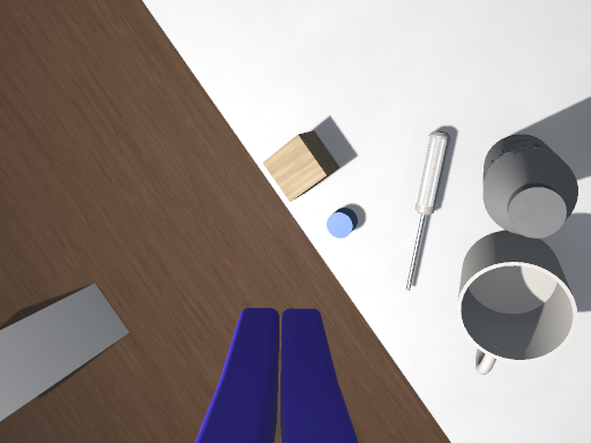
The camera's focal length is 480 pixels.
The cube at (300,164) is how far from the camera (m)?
0.456 metres.

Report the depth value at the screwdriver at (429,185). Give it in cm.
44.6 centimetres.

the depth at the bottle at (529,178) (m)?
0.292 metres.

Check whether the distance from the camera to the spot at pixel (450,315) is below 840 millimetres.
Yes.

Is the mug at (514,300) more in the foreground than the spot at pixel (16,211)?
Yes.

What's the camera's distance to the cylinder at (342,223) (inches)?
19.0 inches.

